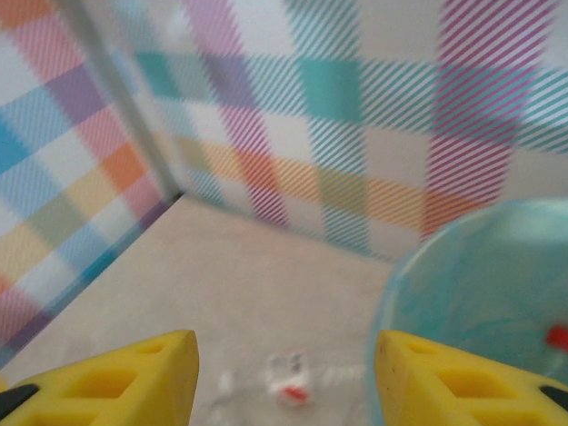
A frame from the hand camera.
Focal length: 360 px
(1) What's the 3D distance the spot at <535, 55> to the spot at <343, 383>, in m? Digits only.
Solution: 0.438
(2) Does the gap between the lens and the spot at <433, 70> exceed 0.8 m? Return a boolean.
Solution: false
(3) Find the real distance, not the image one, between the spot at <69, 337> and the spot at <69, 54>. Report lengths in m. Digits only.
Solution: 0.510
(4) Camera distance of the spot at <69, 54>, in m? Digits only.
Solution: 0.633
(5) Guess how far the spot at <283, 90> is from the lens. Report lengths in m. Digits only.
Solution: 0.508
